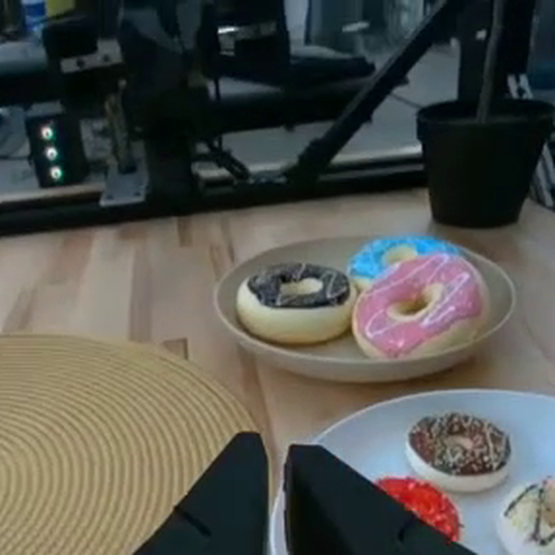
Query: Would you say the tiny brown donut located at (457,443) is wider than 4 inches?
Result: no
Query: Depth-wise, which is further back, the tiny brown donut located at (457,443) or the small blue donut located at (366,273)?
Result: small blue donut
